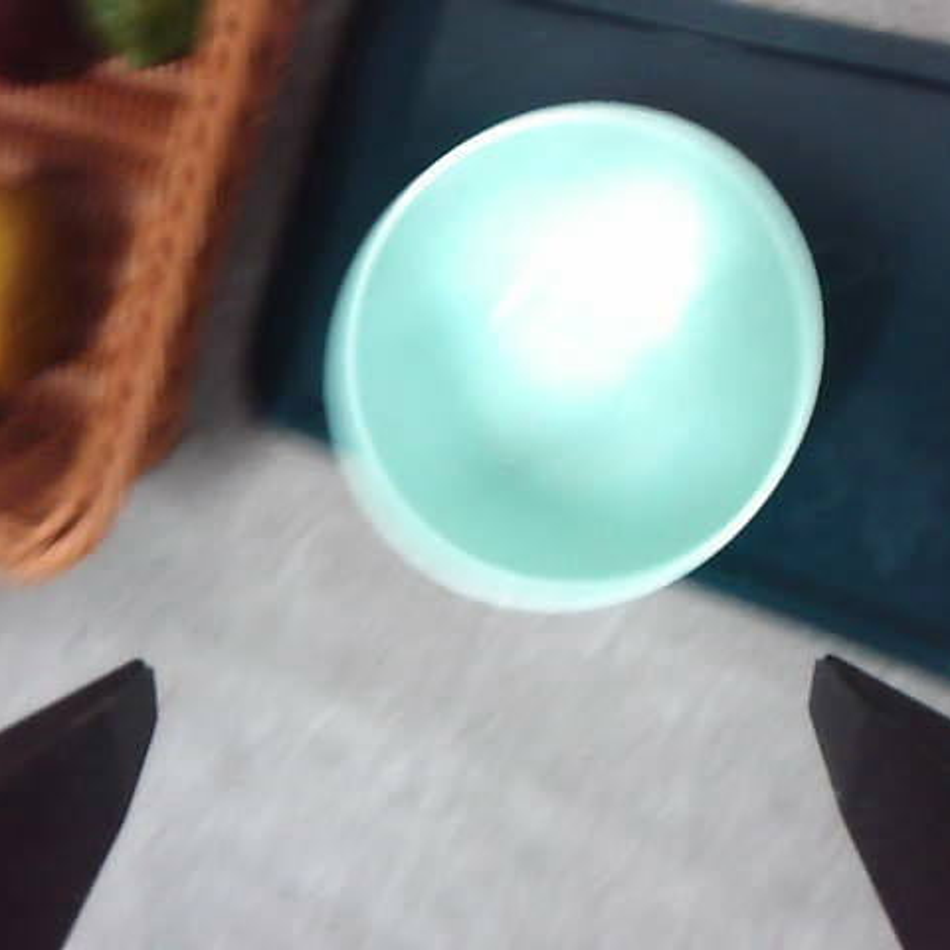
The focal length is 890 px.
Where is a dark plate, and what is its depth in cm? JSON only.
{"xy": [943, 396], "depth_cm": 24.7}
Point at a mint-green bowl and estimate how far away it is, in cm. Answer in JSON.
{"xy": [576, 357], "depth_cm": 27.4}
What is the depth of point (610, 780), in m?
0.276
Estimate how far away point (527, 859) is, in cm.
28.3
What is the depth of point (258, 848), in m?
0.309
